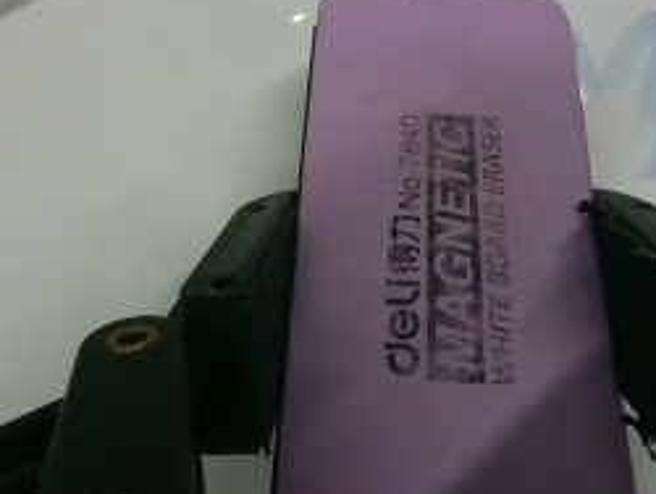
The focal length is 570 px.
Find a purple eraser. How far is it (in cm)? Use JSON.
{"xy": [452, 432], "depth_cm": 7.5}
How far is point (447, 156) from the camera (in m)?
0.091
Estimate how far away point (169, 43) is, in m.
0.152
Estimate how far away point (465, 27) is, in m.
0.102
